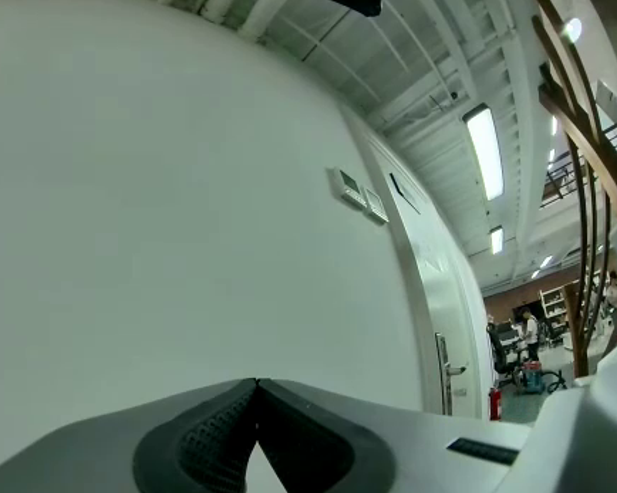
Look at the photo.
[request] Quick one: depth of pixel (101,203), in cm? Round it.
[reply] Depth: 14 centimetres.
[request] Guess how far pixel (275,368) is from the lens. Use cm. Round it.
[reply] It's about 20 centimetres away.
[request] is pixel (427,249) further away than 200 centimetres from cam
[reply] nope
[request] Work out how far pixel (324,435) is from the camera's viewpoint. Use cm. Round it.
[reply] It's roughly 6 centimetres from the lens.
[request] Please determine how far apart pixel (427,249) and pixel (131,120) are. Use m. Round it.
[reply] I get 1.10 metres.
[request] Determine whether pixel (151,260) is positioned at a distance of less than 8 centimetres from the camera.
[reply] nope
